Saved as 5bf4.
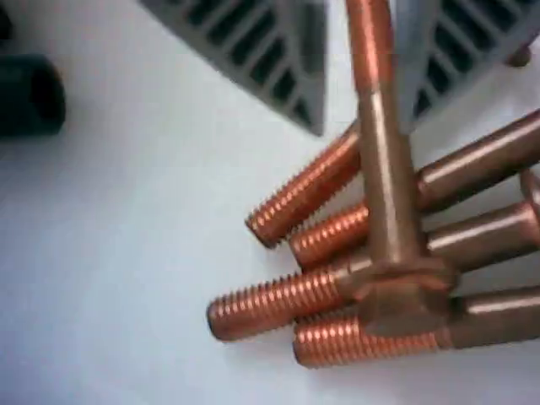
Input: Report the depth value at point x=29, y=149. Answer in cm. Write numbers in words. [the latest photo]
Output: Sixteen centimetres.
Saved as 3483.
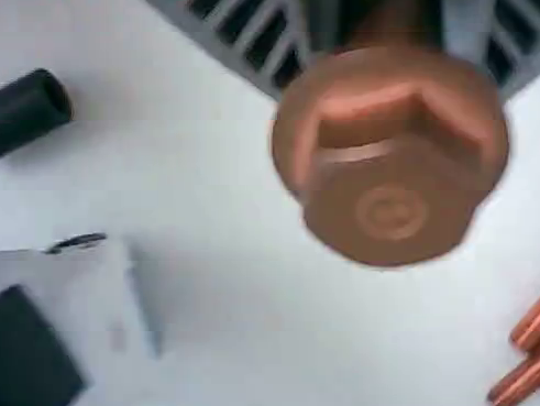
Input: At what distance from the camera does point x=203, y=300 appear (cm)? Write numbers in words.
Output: Thirty-one centimetres.
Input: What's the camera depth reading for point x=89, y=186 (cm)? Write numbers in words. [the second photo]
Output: Thirty-one centimetres.
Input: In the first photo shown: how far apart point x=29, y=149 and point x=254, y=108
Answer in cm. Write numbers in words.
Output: Nine centimetres.
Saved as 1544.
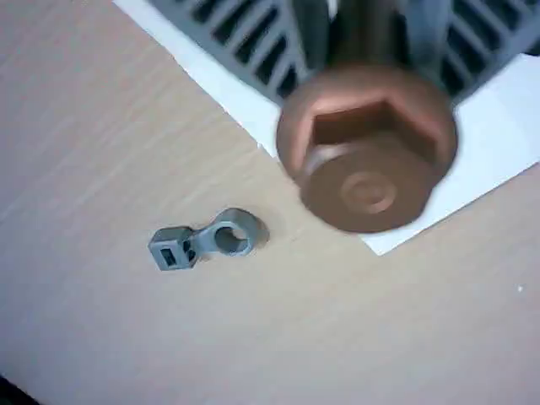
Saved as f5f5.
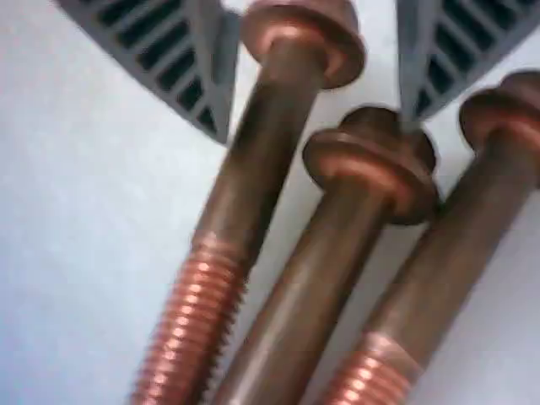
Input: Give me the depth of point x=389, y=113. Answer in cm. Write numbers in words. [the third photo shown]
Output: Seven centimetres.
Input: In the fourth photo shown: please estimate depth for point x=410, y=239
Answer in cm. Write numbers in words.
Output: Fourteen centimetres.
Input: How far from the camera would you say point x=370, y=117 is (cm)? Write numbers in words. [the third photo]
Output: Seven centimetres.
